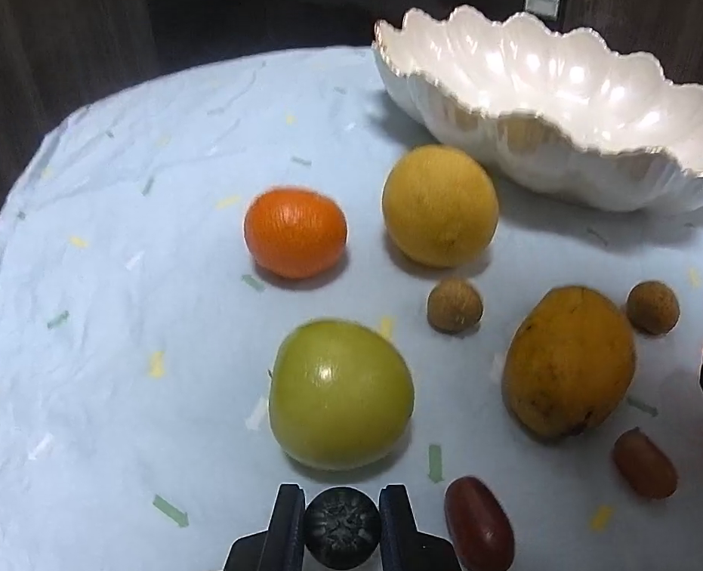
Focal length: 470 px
Could you estimate how far the spot at x=627, y=200 is from the camera?
A) 12.4 cm B) 7.0 cm C) 21.8 cm
C) 21.8 cm
What's the distance from my viewpoint to the spot at x=484, y=378?
A) 17.6 cm B) 59.9 cm C) 32.5 cm D) 9.6 cm
A) 17.6 cm
How much is the distance from the spot at x=627, y=200 to the spot at x=6, y=127?
A) 63.8 cm B) 134.5 cm
A) 63.8 cm
Range to the spot at x=361, y=532?
A) 17.8 cm B) 10.1 cm
B) 10.1 cm
In this picture, how far from the camera is the spot at x=6, y=127?
A) 25.3 cm B) 77.9 cm C) 14.4 cm D) 44.4 cm
D) 44.4 cm
